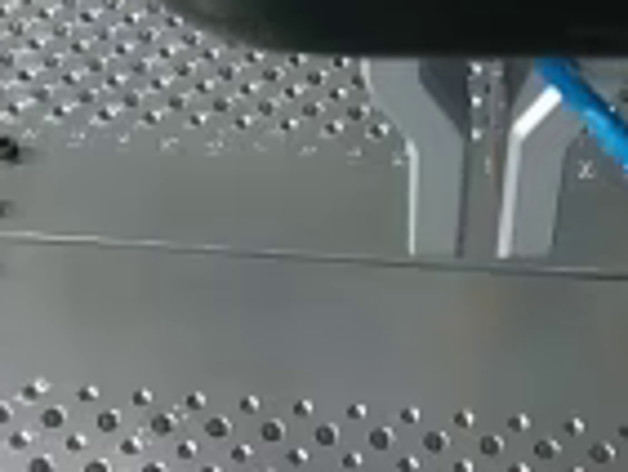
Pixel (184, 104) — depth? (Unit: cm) Approximately 59.8 centimetres.
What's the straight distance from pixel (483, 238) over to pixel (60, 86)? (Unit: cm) Approximately 20.2 centimetres.
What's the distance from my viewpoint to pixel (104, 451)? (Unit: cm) Approximately 49.4 centimetres.
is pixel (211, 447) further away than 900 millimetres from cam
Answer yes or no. No.
